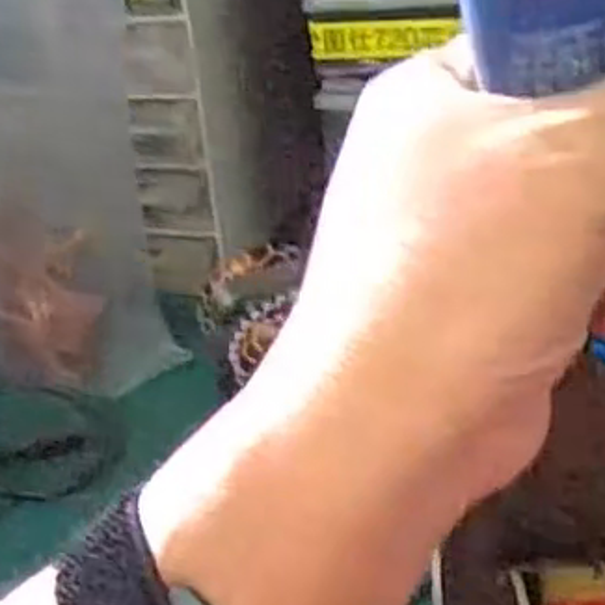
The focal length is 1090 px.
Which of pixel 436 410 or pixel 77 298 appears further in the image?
pixel 77 298

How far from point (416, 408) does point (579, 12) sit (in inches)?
3.03

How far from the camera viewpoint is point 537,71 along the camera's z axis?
20.5cm

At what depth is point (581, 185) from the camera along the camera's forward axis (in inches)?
7.60

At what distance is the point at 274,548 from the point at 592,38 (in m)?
0.109

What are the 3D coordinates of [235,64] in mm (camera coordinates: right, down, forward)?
(-50, -176, 810)

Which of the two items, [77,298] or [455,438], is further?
[77,298]

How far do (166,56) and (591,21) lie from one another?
1.905 feet

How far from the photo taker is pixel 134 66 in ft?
2.415

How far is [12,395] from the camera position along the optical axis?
2.439ft

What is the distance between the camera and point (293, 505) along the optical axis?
0.191 m

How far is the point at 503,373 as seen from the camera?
197 mm

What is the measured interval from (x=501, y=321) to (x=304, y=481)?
4.5 cm

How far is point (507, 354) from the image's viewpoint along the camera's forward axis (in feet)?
0.642

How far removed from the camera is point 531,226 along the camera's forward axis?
0.629 feet

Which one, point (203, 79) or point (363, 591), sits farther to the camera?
point (203, 79)

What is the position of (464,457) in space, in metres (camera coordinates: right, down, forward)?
(0.030, 0.029, 0.203)

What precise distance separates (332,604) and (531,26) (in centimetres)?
11.0

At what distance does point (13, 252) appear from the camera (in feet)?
2.503

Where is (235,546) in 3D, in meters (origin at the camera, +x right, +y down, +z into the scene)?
(-0.012, 0.043, 0.192)

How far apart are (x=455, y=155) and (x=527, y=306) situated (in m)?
0.031
